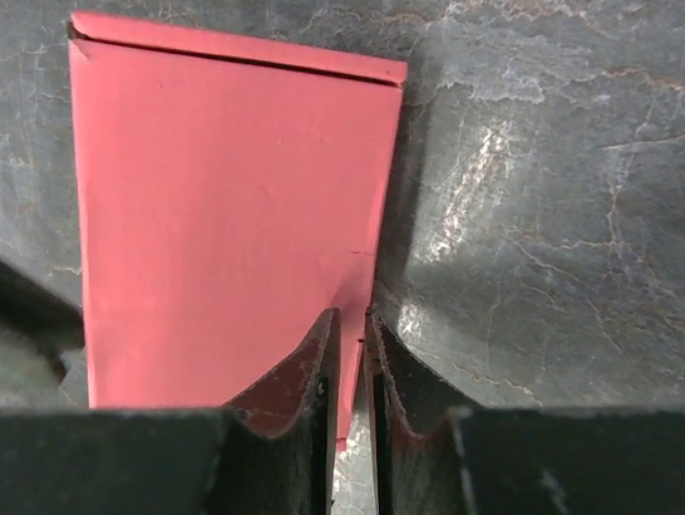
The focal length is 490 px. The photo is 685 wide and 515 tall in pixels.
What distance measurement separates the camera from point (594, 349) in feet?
0.433

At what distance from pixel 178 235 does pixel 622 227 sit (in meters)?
0.120

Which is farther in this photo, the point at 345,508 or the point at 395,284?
the point at 345,508

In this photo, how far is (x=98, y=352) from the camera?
155 mm

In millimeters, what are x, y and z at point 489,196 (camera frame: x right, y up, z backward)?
(43, 18, -140)

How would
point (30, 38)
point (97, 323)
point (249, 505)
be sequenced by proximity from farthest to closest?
point (30, 38) > point (97, 323) > point (249, 505)

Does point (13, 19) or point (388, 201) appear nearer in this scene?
point (388, 201)

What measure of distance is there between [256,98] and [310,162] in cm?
2.2

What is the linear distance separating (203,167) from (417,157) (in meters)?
0.063

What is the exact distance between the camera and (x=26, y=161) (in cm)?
29.2

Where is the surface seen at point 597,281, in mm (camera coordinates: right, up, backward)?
(68, -7, -128)

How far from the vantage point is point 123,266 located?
0.145 meters

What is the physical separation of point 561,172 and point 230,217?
9.2 centimetres

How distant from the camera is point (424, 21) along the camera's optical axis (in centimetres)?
14.1

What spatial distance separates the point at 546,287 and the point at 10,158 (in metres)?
0.317

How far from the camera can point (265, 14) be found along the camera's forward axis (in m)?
0.173

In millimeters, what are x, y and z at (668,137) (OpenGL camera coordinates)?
(77, 28, -113)

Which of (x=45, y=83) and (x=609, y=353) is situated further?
(x=45, y=83)

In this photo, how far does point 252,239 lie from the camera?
143mm

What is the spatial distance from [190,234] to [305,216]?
0.034 m

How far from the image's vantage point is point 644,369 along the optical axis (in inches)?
4.96

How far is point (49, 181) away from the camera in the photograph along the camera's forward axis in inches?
11.08

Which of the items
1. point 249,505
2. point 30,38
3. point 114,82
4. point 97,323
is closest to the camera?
point 249,505
